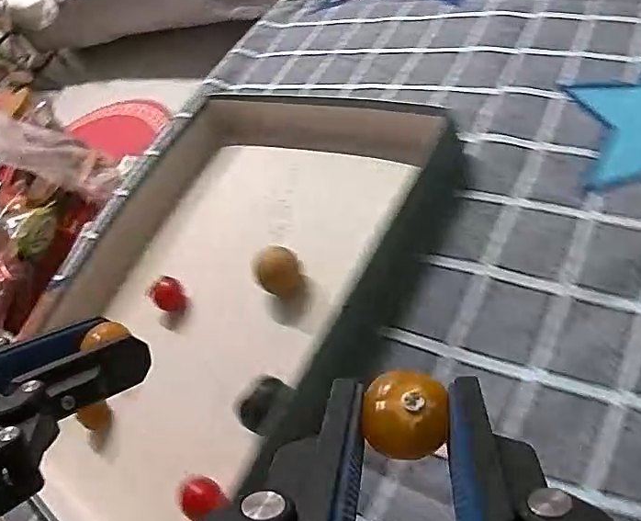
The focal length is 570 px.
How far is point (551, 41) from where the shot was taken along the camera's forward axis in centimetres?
33.4

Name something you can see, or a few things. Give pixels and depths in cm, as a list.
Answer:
- checked cloth [600,456]: 19.0 cm
- orange fruit [404,414]: 10.6 cm

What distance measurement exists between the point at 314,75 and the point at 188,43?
1.773 m

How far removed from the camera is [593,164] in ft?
0.872

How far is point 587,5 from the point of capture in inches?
13.39

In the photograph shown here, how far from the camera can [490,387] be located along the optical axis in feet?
0.747

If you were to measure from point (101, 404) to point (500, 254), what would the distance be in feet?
0.780

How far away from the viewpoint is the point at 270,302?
1.011ft

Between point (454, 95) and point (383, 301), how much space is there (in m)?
0.154

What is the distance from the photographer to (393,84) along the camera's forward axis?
0.377m

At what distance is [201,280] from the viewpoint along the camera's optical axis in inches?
13.54

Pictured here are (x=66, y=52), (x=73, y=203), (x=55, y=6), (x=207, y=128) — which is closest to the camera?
(x=207, y=128)

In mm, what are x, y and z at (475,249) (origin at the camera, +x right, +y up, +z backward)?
(75, 5, -268)

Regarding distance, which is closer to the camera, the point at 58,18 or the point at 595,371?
the point at 595,371

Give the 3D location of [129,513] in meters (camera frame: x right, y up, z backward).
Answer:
(-0.107, -0.134, -0.272)

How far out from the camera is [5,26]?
2214mm

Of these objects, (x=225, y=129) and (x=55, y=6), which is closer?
(x=225, y=129)

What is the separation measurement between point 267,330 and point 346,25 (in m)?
0.288
